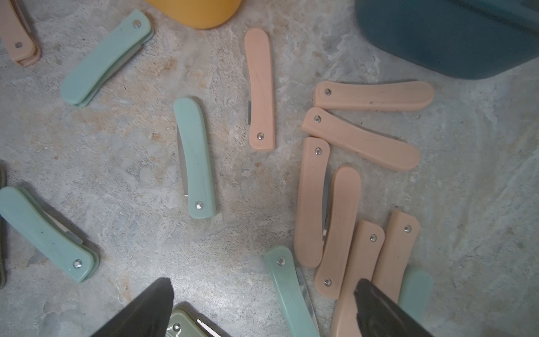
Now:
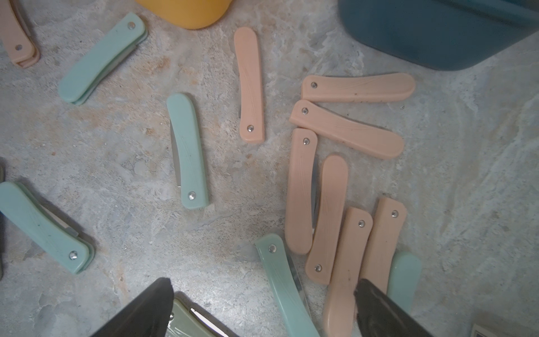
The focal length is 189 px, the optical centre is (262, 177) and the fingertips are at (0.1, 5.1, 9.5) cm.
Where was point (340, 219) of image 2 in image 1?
[351, 232]
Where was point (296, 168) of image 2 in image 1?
[307, 179]
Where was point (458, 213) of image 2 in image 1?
[472, 228]
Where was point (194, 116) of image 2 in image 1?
[202, 122]
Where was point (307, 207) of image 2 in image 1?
[317, 219]
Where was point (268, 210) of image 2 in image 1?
[277, 221]
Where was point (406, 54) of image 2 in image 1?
[424, 60]
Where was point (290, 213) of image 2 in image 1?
[300, 225]
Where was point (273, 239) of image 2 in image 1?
[282, 252]
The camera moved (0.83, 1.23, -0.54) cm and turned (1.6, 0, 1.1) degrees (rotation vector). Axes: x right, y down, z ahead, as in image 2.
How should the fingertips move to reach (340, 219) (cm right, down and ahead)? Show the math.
In image 1: (351, 232)
Lens distortion: small
Without the rotation = (351, 232) rotated by (-1.6, 0, -1.1) degrees = (353, 236)
Shift in y = 236 − 219 = 17 px
Pixels from centre = 236 − 177 = 59 px
Depth = (focal length × move down − pixels from centre × move ahead) ÷ shift = (189 × 1.23 − 59 × (-0.54)) ÷ 17 = (232.47 − (-31.86)) ÷ 17 = 264.33 ÷ 17 = 15.5 cm
Right of the camera ≈ 6.5 cm
Down from the camera ≈ 3.2 cm
Offset = (right, down, depth) − fingertips = (6.5, 3.2, 15.5) − (0.1, 5.1, 9.5) = (6.4, -1.9, 6.0) cm
Between the fingers? no
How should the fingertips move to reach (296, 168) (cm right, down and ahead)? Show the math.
In image 1: (307, 179)
Lens distortion: small
Without the rotation = (307, 179) rotated by (-1.6, 0, -1.1) degrees = (307, 183)
Shift in y = 183 − 168 = 15 px
Pixels from centre = 183 − 177 = 6 px
Depth = (focal length × move down − pixels from centre × move ahead) ÷ shift = (189 × 1.23 − 6 × (-0.54)) ÷ 15 = (232.47 − (-3.24)) ÷ 15 = 235.71 ÷ 15 = 15.7 cm
Right of the camera = (x − centre x) × depth ÷ focal length = (296 − 262) × 15.7 ÷ 189 = 2.8 cm
Down from the camera = (y − centre y) × depth ÷ focal length = (168 − 177) × 15.7 ÷ 189 = -0.7 cm
Offset = (right, down, depth) − fingertips = (2.8, -0.7, 15.7) − (0.1, 5.1, 9.5) = (2.7, -5.8, 6.2) cm
Between the fingers? no
